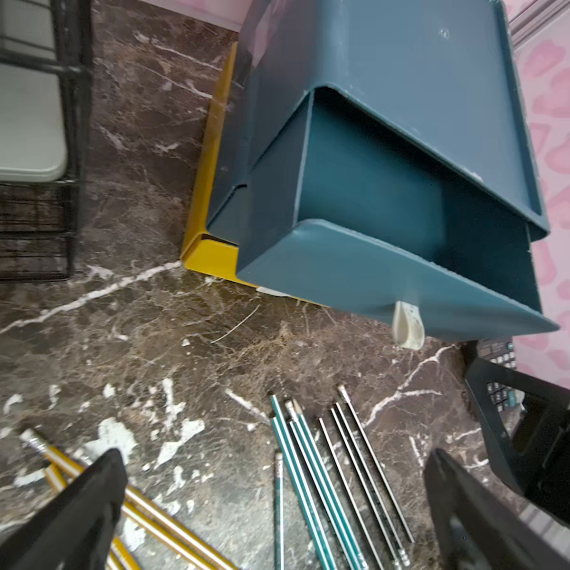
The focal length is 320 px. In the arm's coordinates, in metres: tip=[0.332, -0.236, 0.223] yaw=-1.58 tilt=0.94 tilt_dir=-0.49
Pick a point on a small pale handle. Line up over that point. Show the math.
Small pale handle: pixel (406, 315)
Spot straight below the gripper: (137, 425)
Offset right in the image ≈ 0.090 m
Offset up in the image ≈ 0.057 m
Image right, in the arm's axes = (cos(yaw), sin(yaw)) = (cos(-1.58), sin(-1.58)) = (-0.009, -1.000)
Image up, in the arm's axes = (-sin(yaw), cos(yaw)) = (1.000, -0.009)
Move = offset right × image right + offset up × image up = 0.090 × (-0.009, -1.000) + 0.057 × (1.000, -0.009) = (0.056, -0.091) m
Target = tip + move = (0.332, -0.236) + (0.056, -0.091) = (0.388, -0.327) m
Distance to move = √(0.056² + (-0.091)²) = 0.107 m
Already lined up (within 0.02 m)? 0.107 ≥ 0.02, so no
